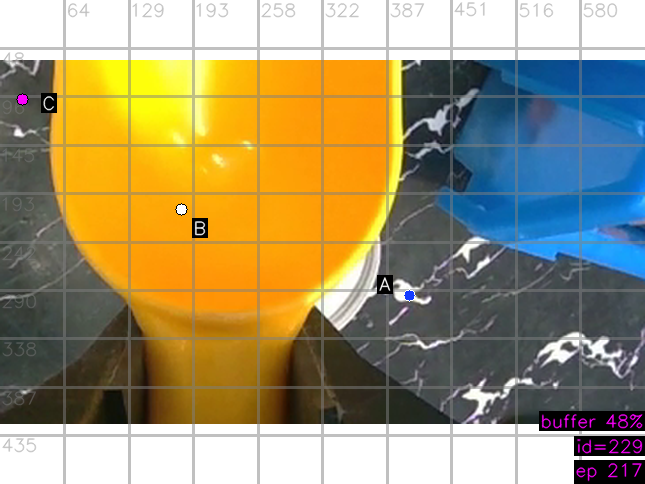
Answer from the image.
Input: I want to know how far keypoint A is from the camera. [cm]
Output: About 36.4 centimeters
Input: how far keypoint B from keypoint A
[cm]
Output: About 23.9 centimeters
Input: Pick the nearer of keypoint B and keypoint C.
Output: Keypoint B
